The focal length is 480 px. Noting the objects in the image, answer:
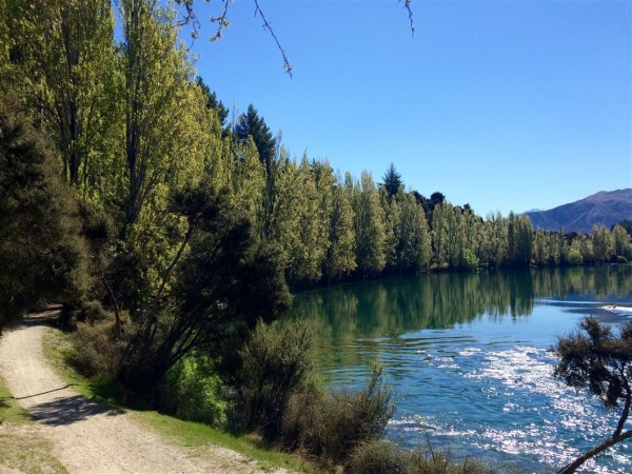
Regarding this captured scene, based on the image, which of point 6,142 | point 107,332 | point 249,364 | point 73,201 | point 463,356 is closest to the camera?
point 6,142

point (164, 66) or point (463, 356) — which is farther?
point (463, 356)

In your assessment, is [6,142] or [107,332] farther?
[107,332]

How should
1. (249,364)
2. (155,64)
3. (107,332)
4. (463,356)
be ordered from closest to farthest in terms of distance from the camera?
(249,364), (107,332), (155,64), (463,356)

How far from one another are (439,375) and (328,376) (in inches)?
247

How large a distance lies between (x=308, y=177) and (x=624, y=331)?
56484mm

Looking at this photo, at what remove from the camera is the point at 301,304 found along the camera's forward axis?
52.8 meters

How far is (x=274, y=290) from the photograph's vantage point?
2038 cm

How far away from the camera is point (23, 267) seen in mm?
12453

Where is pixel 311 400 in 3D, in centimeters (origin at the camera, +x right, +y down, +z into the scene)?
(-17, 583, 1722)

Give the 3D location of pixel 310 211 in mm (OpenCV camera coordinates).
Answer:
(-814, -3625, 67938)

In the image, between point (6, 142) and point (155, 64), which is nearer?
point (6, 142)

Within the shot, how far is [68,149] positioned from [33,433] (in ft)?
51.0

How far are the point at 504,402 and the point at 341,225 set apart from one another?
5847cm

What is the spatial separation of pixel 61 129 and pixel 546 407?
86.1 ft

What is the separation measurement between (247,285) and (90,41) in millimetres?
15069

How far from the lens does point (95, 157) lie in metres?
25.1

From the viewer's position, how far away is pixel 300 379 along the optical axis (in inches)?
697

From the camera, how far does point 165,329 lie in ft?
66.1

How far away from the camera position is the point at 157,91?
2530cm

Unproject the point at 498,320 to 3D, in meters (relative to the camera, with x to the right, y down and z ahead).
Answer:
(16.96, 7.77, 44.88)

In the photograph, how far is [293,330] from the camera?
17.9 meters

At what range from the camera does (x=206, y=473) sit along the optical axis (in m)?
11.8
